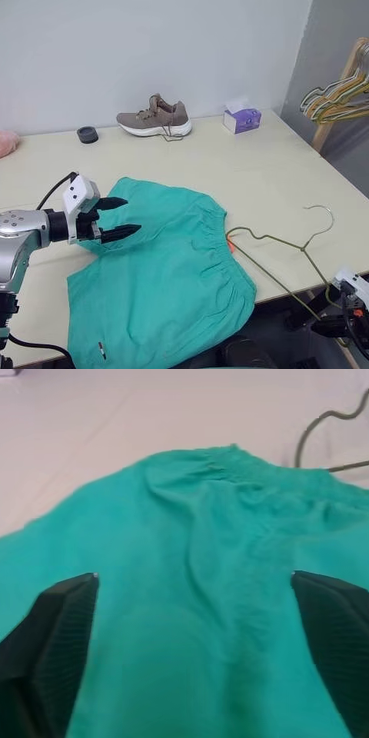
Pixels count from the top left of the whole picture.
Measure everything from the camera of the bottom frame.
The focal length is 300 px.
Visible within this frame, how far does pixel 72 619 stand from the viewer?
0.075 meters

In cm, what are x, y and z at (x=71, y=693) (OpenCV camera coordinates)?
(-2.8, 3.5, 7.4)

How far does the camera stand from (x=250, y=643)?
0.172 m

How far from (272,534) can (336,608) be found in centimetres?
15.7

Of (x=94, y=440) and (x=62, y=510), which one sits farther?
(x=94, y=440)

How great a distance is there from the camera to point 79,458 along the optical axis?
1.162 ft

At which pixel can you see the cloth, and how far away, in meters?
(194, 600), 0.195 meters

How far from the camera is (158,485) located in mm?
273

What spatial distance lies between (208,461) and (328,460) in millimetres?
126

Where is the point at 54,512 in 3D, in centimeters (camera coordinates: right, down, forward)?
(-11.6, -3.6, 26.6)

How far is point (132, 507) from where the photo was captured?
0.259 metres

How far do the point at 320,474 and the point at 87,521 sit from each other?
20.4cm

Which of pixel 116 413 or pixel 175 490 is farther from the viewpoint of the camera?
pixel 116 413

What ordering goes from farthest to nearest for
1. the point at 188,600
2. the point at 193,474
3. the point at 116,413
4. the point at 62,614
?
the point at 116,413 → the point at 193,474 → the point at 188,600 → the point at 62,614

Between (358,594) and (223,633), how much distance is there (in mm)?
111

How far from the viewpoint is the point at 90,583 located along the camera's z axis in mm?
91

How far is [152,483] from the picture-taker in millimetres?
279

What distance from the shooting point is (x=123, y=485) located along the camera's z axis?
0.283m
